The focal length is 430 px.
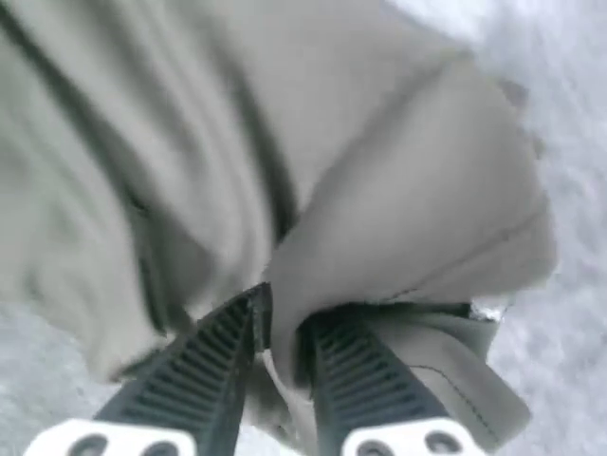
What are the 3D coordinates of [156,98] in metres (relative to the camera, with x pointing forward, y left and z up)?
(0.130, 0.047, 0.039)

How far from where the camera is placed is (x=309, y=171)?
0.443 ft

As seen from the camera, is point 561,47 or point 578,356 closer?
point 561,47

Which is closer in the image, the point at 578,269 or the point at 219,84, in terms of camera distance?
the point at 219,84

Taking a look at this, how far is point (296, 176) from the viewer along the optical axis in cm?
13.6

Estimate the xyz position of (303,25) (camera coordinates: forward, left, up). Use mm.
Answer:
(121, 3, 57)

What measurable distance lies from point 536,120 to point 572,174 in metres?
0.02

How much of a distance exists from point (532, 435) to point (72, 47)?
227 millimetres

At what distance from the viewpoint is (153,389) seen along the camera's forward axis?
0.278ft

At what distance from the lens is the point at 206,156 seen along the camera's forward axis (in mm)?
135

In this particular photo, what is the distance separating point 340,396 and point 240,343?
0.093 feet

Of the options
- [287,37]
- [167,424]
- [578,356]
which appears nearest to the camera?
[167,424]

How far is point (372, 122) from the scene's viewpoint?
0.13m

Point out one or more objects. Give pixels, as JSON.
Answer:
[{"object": "olive shirt", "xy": [379, 189]}]

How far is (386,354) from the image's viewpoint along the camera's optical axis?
99 millimetres

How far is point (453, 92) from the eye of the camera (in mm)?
122

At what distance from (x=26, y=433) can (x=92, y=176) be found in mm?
135

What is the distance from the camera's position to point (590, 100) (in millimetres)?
137
